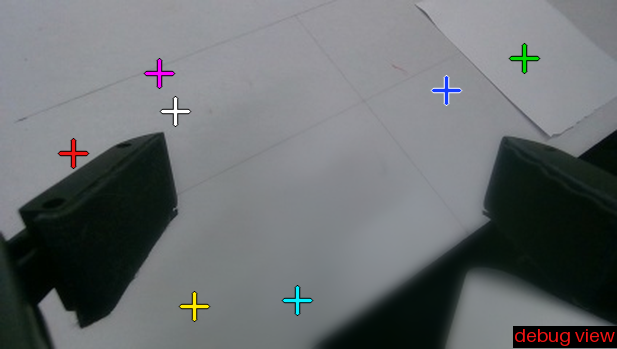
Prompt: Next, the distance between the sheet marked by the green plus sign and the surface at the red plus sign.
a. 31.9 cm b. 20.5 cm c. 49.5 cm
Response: a. 31.9 cm

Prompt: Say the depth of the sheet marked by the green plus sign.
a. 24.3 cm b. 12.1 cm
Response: a. 24.3 cm

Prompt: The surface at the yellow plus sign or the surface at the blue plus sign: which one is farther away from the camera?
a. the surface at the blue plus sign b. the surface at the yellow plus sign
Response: a. the surface at the blue plus sign

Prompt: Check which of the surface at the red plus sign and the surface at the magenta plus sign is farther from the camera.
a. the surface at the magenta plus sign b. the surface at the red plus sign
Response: a. the surface at the magenta plus sign

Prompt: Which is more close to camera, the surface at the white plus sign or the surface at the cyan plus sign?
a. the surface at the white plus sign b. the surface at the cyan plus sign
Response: b. the surface at the cyan plus sign

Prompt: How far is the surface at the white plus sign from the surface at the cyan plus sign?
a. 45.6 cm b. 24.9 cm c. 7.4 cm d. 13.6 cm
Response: d. 13.6 cm

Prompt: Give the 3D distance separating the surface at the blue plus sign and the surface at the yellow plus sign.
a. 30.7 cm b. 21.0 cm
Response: b. 21.0 cm

